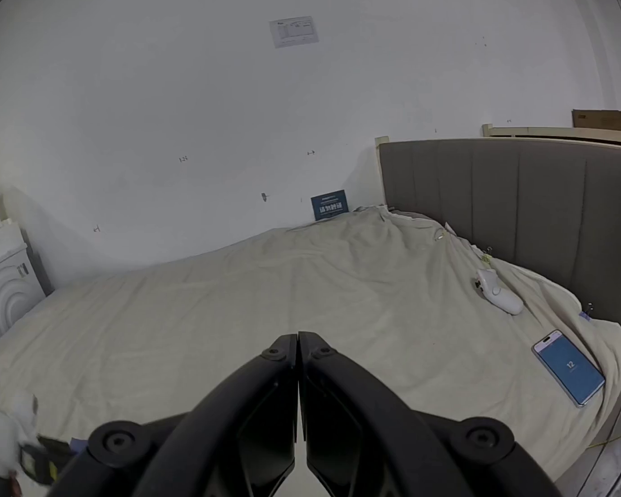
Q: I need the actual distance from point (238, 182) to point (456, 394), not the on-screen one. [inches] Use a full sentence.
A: In the real scene, point (238, 182) and point (456, 394) are separated by 44.8 inches, point to point.
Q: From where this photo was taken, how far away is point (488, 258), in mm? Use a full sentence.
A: Point (488, 258) has a depth from the camera of 514 millimeters.
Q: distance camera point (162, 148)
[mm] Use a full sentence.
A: The camera sees point (162, 148) at a depth of 1018 millimeters.
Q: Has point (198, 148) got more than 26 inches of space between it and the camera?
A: Yes.
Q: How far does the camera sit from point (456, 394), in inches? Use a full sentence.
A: The range from the camera to point (456, 394) is 11.8 inches.
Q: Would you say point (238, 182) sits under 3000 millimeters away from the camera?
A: Yes.
